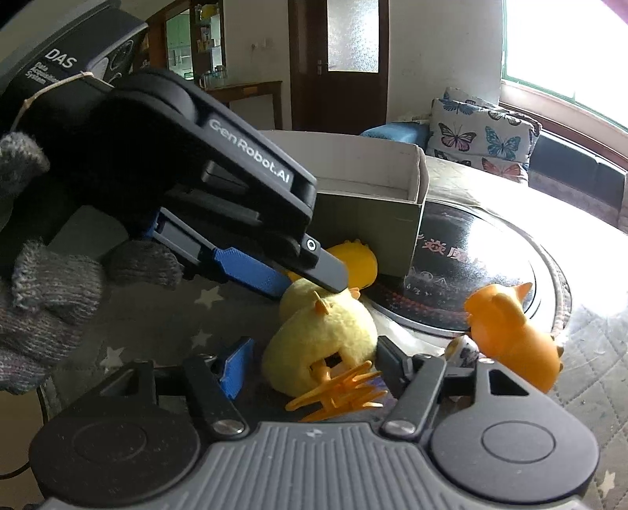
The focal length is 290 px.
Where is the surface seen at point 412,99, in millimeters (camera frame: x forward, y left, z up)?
(1647, -670, 1165)

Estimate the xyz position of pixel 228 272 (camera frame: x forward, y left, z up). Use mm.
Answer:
(164, 49, 0)

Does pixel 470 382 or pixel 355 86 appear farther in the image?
pixel 355 86

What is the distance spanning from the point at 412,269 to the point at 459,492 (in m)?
0.238

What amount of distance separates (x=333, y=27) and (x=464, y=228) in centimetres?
256.8

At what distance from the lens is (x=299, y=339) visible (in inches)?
4.98

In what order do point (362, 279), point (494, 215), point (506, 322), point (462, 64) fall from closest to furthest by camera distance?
point (506, 322), point (362, 279), point (494, 215), point (462, 64)

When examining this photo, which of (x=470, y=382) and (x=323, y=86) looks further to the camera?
(x=323, y=86)

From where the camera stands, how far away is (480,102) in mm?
1282

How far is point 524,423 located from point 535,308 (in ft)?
0.740

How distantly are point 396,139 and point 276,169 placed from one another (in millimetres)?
1314

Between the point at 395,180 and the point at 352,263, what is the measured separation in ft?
0.701

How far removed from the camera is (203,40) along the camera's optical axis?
2.371m

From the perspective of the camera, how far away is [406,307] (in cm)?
22.2

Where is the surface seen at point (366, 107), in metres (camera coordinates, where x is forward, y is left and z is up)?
(2.040, -0.425, 1.306)

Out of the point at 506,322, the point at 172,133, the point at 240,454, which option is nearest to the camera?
the point at 240,454

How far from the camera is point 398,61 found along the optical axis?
154.2 centimetres

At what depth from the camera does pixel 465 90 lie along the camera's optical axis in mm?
1413

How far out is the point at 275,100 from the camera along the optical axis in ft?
7.320

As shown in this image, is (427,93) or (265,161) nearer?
(265,161)

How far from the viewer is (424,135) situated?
4.691 feet

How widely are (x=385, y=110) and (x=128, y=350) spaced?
2.139 metres

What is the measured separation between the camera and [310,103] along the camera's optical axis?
228.0 centimetres
